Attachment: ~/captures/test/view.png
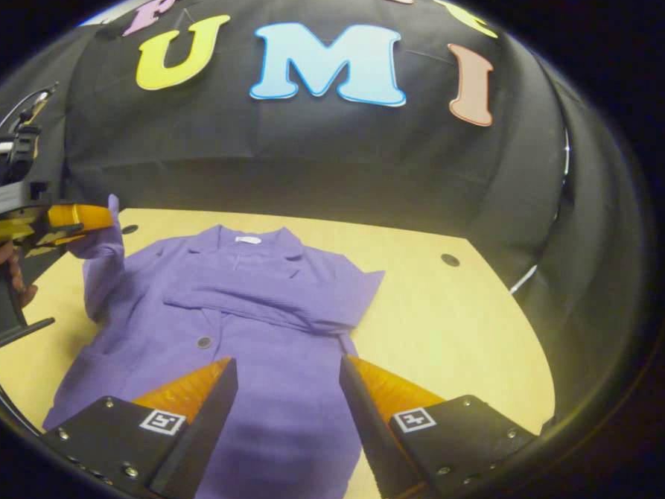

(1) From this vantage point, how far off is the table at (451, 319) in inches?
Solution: 14.2 inches.
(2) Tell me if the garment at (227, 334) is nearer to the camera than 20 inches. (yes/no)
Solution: Yes.
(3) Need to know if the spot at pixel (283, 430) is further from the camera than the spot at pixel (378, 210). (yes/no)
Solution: No.
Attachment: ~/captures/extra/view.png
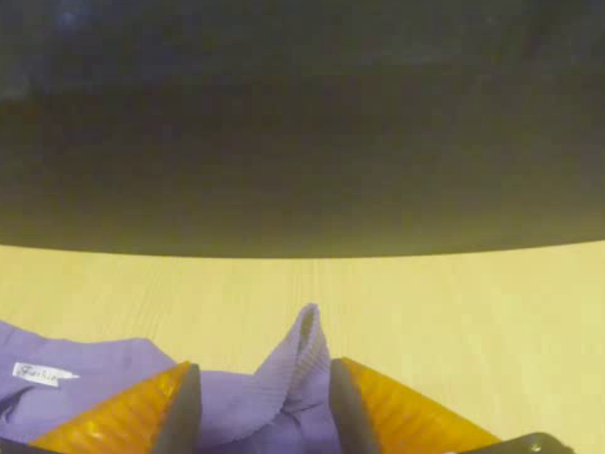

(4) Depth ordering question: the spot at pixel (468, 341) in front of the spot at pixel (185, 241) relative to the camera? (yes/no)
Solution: Yes.
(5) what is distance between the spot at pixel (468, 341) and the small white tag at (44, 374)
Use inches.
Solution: 11.2 inches.
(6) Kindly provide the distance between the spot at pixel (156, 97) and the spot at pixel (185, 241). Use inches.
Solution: 5.4 inches.
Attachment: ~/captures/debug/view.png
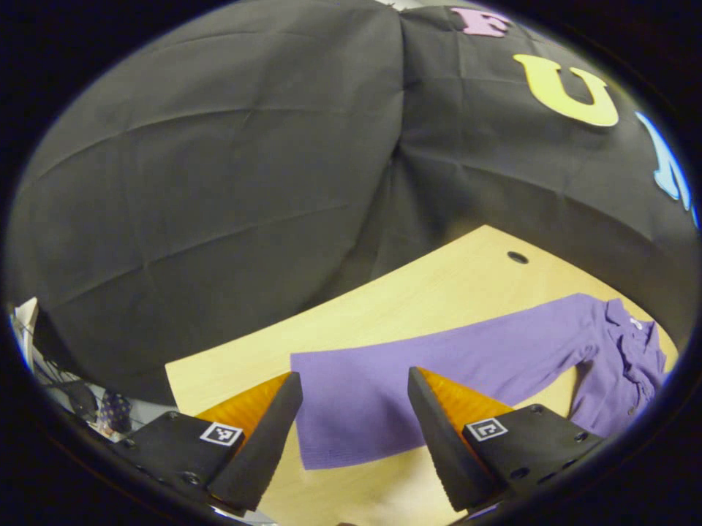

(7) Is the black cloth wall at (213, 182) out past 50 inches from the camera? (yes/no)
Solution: No.
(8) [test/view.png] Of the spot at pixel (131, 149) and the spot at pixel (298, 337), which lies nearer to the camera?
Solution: The spot at pixel (298, 337).
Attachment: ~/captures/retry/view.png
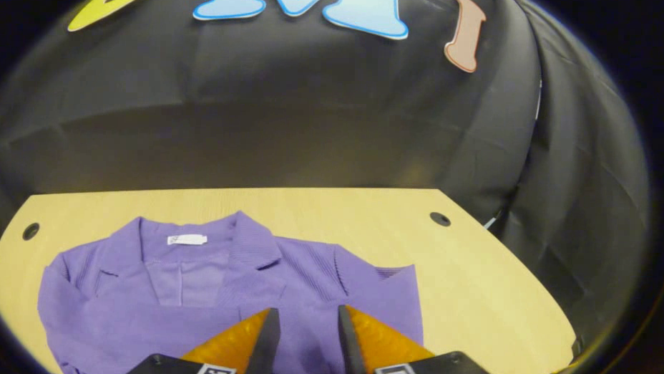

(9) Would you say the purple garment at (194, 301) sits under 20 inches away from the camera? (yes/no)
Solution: Yes.
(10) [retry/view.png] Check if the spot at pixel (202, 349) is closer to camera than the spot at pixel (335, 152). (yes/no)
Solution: Yes.
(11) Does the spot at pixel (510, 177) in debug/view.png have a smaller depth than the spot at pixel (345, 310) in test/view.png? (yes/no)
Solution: No.
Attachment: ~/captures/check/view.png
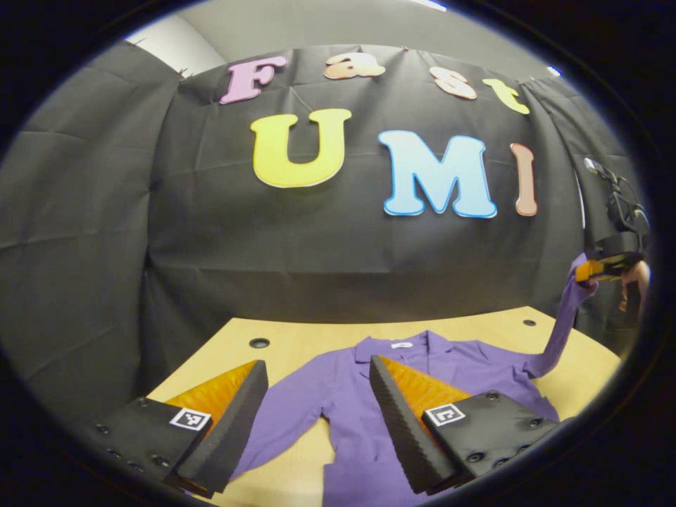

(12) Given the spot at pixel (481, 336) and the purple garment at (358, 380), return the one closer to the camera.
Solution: The purple garment at (358, 380).
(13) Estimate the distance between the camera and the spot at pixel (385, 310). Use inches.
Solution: 27.0 inches.
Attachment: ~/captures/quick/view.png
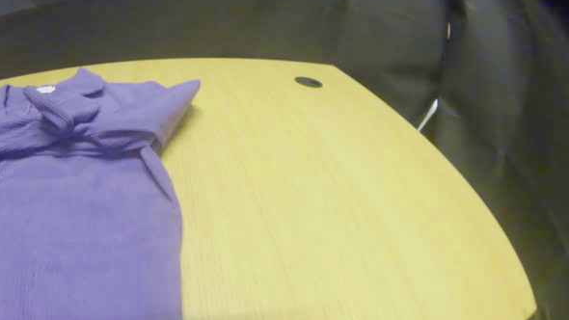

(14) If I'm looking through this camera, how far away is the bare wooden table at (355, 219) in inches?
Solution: 11.4 inches.
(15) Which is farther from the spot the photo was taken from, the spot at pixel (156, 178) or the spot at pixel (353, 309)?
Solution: The spot at pixel (156, 178).
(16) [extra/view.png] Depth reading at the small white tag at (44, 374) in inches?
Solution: 8.2 inches.
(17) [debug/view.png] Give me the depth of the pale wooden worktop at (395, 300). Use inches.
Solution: 11.5 inches.
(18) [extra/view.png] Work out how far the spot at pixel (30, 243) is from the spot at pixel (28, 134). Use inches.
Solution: 5.4 inches.
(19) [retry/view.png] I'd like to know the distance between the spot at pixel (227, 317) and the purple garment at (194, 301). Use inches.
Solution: 1.9 inches.
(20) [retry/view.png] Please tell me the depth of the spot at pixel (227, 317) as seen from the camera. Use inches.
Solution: 6.9 inches.
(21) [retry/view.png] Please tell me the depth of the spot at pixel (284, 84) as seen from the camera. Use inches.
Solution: 13.7 inches.
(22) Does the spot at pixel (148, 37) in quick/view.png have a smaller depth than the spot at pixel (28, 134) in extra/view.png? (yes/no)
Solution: No.
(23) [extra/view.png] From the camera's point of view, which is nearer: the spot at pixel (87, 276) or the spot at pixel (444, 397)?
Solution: The spot at pixel (444, 397).
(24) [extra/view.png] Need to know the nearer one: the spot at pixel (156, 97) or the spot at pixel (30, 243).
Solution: The spot at pixel (156, 97).
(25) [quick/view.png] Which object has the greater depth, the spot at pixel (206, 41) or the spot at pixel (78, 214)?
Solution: The spot at pixel (206, 41).
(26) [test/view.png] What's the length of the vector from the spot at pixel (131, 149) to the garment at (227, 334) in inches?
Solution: 27.0 inches.
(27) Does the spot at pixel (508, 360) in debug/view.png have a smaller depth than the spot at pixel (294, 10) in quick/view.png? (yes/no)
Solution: Yes.
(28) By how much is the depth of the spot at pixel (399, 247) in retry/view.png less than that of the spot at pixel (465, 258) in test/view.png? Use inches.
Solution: 7.6 inches.
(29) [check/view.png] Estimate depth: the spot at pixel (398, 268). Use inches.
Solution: 26.2 inches.
